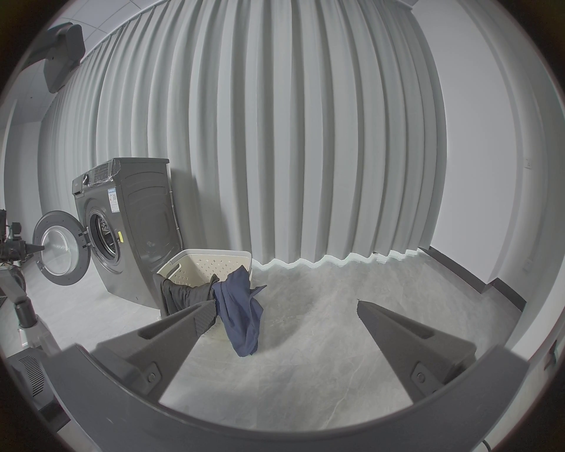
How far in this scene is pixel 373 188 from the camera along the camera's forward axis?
1.016m

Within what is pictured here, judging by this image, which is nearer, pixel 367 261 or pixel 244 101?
pixel 244 101

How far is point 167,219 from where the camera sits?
0.824 m

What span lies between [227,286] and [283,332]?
415 millimetres

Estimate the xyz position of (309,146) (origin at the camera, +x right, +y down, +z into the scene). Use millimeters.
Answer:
(174, -528, 941)

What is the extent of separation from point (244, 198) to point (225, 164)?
267 mm

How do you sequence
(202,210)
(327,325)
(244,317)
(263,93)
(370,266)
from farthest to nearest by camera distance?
(370,266), (202,210), (263,93), (327,325), (244,317)

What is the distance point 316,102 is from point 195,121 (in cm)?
80.6

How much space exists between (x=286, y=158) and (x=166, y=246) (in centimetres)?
94.3

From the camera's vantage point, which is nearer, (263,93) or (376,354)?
(376,354)

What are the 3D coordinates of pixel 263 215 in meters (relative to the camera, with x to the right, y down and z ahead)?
(-0.138, -0.067, 1.055)

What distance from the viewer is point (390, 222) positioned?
109.7cm

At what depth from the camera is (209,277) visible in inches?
29.46

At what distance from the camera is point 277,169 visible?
997 millimetres

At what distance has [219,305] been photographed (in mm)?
443

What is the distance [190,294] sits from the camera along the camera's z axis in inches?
17.91

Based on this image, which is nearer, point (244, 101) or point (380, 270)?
point (244, 101)

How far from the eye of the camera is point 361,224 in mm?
1139

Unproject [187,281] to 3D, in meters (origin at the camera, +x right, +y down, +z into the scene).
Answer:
(-0.493, 0.289, 0.679)

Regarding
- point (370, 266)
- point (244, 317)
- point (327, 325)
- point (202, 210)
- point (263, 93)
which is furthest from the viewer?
point (370, 266)

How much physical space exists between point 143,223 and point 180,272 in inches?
12.82

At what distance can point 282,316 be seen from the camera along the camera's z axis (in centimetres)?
74.0

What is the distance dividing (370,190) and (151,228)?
4.749 feet
